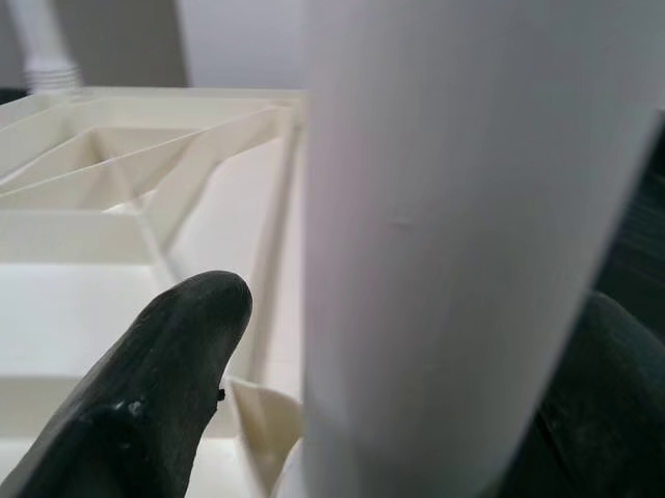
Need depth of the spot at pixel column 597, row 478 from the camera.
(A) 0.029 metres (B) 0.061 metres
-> B
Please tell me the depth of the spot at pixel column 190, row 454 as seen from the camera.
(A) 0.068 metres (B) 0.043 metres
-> A
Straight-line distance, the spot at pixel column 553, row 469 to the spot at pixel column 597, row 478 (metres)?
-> 0.007 metres
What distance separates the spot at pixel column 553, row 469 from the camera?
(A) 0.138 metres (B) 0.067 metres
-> B
